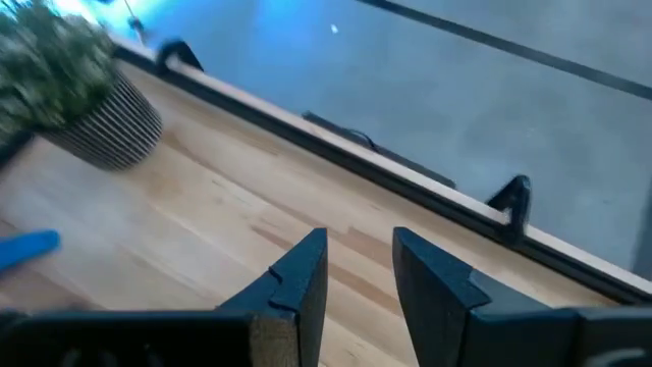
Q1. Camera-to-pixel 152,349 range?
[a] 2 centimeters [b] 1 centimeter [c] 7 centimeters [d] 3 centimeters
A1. d

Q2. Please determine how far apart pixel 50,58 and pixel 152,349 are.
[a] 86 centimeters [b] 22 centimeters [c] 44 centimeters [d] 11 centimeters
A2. c

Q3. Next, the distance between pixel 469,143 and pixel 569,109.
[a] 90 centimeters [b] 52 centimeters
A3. b

